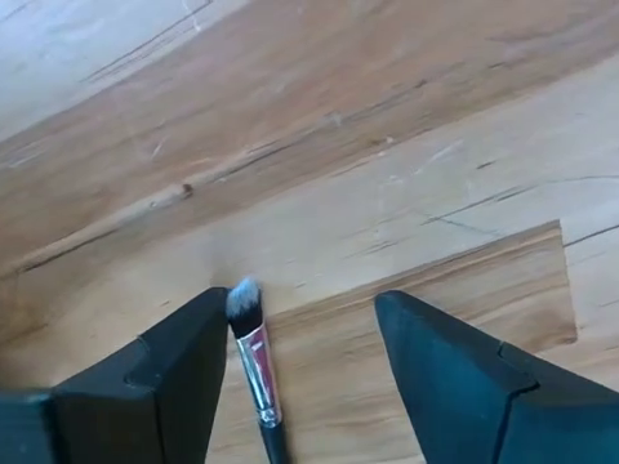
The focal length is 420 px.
Is point (471,248) out past 9 in from the camera?
=> no
In this picture, how far from the camera is point (334,154) (inches)?
=> 3.3 in
Between point (252,29) and point (298,223), what's closest to the camera?
=> point (252,29)
Tell me if point (511,286) is beyond 6.7 in from the camera.
=> no
Estimate depth: point (36,340). (Unit: inches)
=> 4.4 in
From the camera, how far is point (218,370) (inches)?
=> 3.6 in
